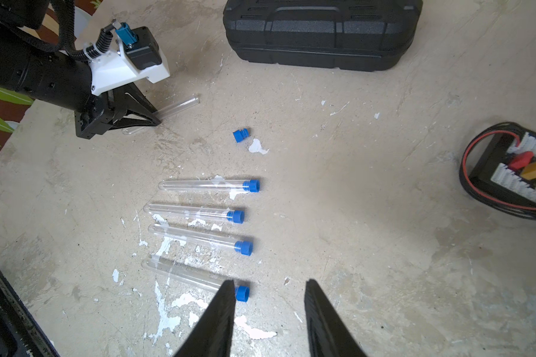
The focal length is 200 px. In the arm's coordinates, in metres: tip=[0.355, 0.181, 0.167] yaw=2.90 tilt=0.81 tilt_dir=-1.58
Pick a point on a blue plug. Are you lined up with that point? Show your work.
Blue plug: at (251, 185)
Spot straight below the gripper: (300, 267)
Gap right in the image ≈ -0.058 m
Gap up in the image ≈ 0.094 m
Image right, in the arm's axes = (cos(yaw), sin(yaw)) = (cos(2.90), sin(2.90)) = (-0.971, 0.239)
Image up, in the arm's axes = (-sin(yaw), cos(yaw)) = (-0.239, -0.971)
Move = gap right · image right + gap up · image up = -0.058 · (-0.971, 0.239) + 0.094 · (-0.239, -0.971) = (0.034, -0.105) m
New position = tip + move = (0.355, 0.181) + (0.034, -0.105) = (0.389, 0.076) m
Length of the move = √(0.034² + (-0.105)²) = 0.110 m
Lined up (within 0.02 m)? 0.110 ≥ 0.02, so no
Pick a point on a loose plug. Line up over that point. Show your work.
Loose plug: at (241, 135)
Spot straight below the gripper: (300, 267)
Gap right in the image ≈ -0.075 m
Gap up in the image ≈ 0.164 m
Image right, in the arm's axes = (cos(yaw), sin(yaw)) = (cos(2.90), sin(2.90)) = (-0.971, 0.239)
Image up, in the arm's axes = (-sin(yaw), cos(yaw)) = (-0.239, -0.971)
Move = gap right · image right + gap up · image up = -0.075 · (-0.971, 0.239) + 0.164 · (-0.239, -0.971) = (0.034, -0.177) m
New position = tip + move = (0.355, 0.181) + (0.034, -0.177) = (0.389, 0.004) m
Length of the move = √(0.034² + (-0.177)²) = 0.180 m
Lined up before the move (within 0.02 m)? 0.180 ≥ 0.02, so no
